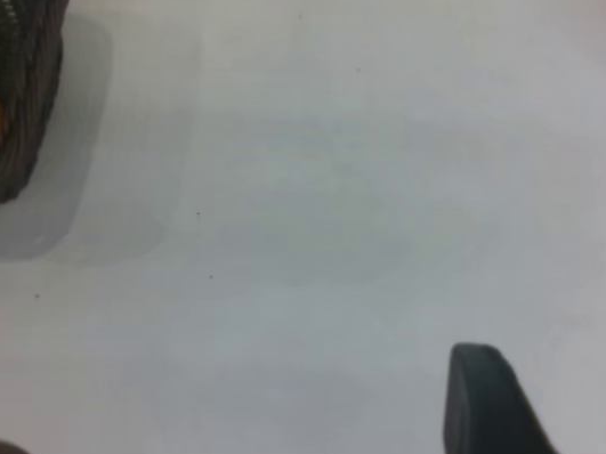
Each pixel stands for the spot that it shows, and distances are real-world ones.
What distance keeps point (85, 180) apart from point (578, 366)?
1.099 ft

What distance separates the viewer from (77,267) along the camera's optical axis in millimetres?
434

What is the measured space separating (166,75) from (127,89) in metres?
0.030

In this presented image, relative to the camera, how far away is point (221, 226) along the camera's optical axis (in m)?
0.454

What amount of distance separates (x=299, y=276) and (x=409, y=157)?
12.0 centimetres

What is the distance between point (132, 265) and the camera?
1.436ft

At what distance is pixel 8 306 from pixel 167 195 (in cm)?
11.9

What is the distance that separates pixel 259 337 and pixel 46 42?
211mm

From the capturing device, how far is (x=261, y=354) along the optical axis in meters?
0.420

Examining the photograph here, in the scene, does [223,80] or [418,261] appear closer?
[418,261]

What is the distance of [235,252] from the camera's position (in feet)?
1.465

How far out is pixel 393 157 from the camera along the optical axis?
1.600 ft

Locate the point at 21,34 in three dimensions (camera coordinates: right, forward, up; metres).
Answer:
(-0.201, 0.492, 0.137)

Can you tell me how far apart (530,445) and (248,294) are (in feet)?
1.142

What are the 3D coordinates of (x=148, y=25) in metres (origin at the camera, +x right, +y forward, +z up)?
(-0.116, 0.521, 0.152)

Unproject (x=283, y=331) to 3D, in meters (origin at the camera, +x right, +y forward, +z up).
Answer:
(-0.012, 0.427, -0.064)

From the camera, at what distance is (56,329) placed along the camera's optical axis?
0.417 metres

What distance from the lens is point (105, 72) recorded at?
500mm

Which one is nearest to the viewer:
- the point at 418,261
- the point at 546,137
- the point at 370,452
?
the point at 370,452

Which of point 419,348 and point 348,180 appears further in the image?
point 348,180

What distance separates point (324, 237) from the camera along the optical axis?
1.498 feet

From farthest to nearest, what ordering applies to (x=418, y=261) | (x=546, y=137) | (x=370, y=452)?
(x=546, y=137)
(x=418, y=261)
(x=370, y=452)
